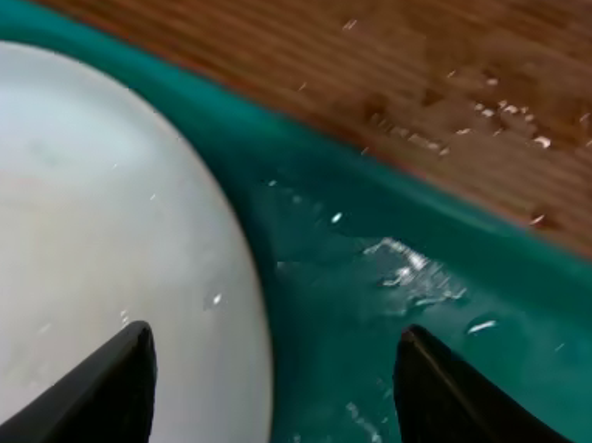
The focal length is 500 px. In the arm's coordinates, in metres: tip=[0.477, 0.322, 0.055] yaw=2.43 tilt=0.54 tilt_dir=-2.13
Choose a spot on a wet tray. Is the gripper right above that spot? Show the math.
Wet tray: at (526, 341)
Spot straight below the gripper: (289, 304)
Gap right in the picture ≈ 0.066 m
Gap up in the picture ≈ -0.009 m
Picture right, in the arm's axes = (cos(yaw), sin(yaw)) = (cos(2.43), sin(2.43)) = (-0.757, 0.653)
Picture up, in the arm's axes = (-sin(yaw), cos(yaw)) = (-0.653, -0.757)
Move = gap right × picture right + gap up × picture up = 0.066 × (-0.757, 0.653) + (-0.009) × (-0.653, -0.757) = (-0.044, 0.050) m
Target = tip + move = (0.477, 0.322) + (-0.044, 0.050) = (0.433, 0.372) m
Length of the move = √((-0.044)² + 0.050²) = 0.067 m
Lined up (within 0.02 m)? 0.067 ≥ 0.02, so no
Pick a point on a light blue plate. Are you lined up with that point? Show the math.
Light blue plate: at (16, 247)
Spot straight below the gripper: (289, 304)
Gap right in the picture ≈ -0.082 m
Gap up in the picture ≈ 0.016 m
Picture right, in the arm's axes = (cos(yaw), sin(yaw)) = (cos(2.43), sin(2.43)) = (-0.757, 0.653)
Picture up, in the arm's axes = (-sin(yaw), cos(yaw)) = (-0.653, -0.757)
Move = gap right × picture right + gap up × picture up = -0.082 × (-0.757, 0.653) + 0.016 × (-0.653, -0.757) = (0.052, -0.066) m
Target = tip + move = (0.477, 0.322) + (0.052, -0.066) = (0.529, 0.256) m
Length of the move = √(0.052² + (-0.066)²) = 0.084 m
Lined up (within 0.02 m)? 0.084 ≥ 0.02, so no
